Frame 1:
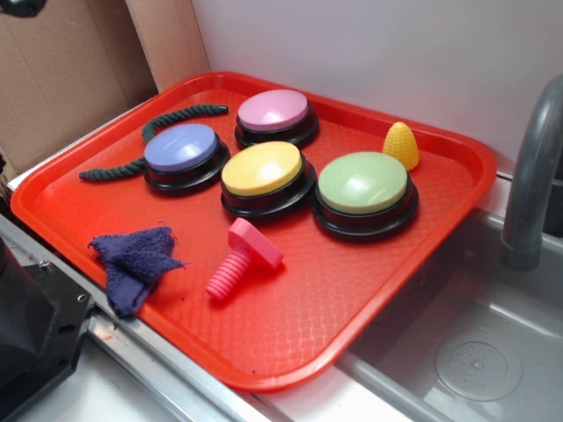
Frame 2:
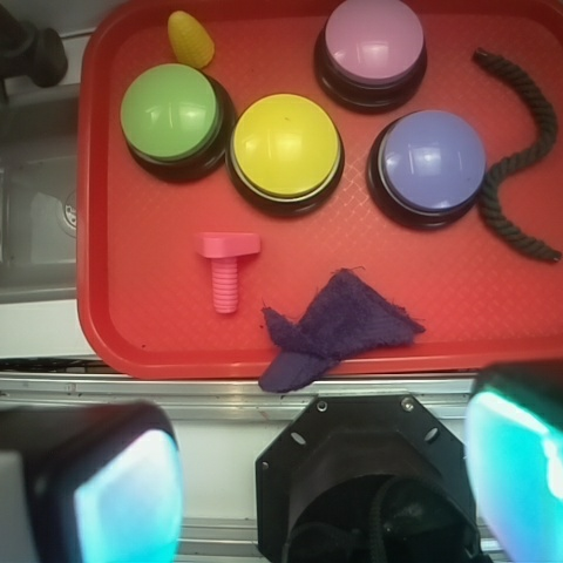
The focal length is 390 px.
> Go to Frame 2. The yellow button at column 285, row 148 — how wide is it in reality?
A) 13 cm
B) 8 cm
B) 8 cm
